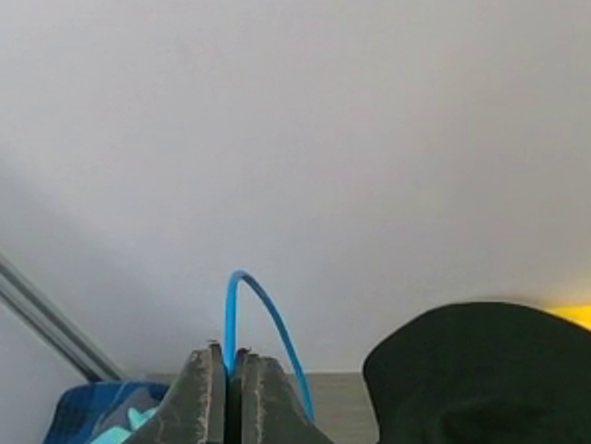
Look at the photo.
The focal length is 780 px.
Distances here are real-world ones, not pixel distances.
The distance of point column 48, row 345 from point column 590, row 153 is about 65 cm.
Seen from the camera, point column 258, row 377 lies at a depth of 12 cm.
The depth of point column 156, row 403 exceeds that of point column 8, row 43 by 23 cm.
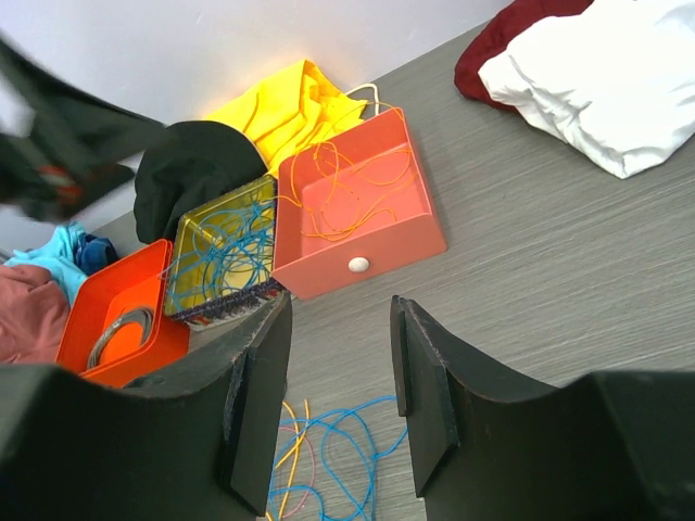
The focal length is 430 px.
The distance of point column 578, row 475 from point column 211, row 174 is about 67 cm.
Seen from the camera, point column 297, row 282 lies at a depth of 48 cm.
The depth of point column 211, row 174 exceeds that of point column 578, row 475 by 61 cm.
